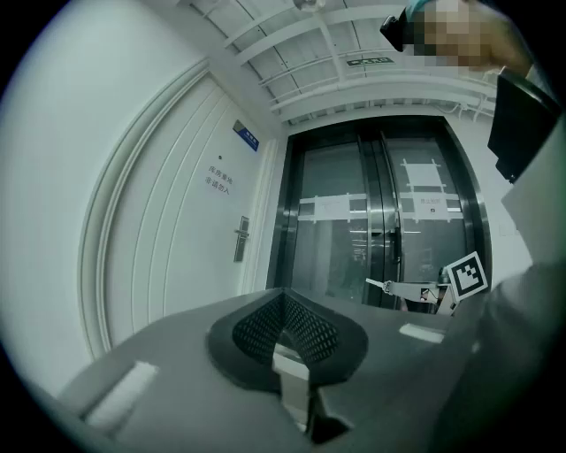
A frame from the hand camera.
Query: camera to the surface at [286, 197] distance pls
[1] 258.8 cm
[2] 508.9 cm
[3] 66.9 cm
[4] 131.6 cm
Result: 4
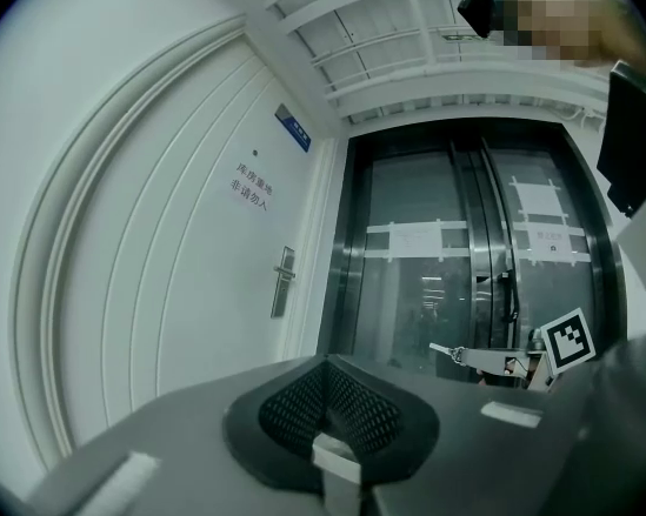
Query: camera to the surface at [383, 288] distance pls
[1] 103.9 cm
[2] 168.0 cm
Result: 1
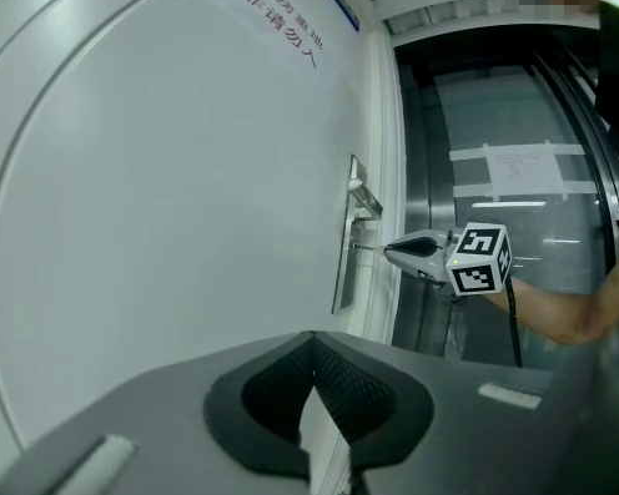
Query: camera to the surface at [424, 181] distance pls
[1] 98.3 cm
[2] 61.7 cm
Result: 2
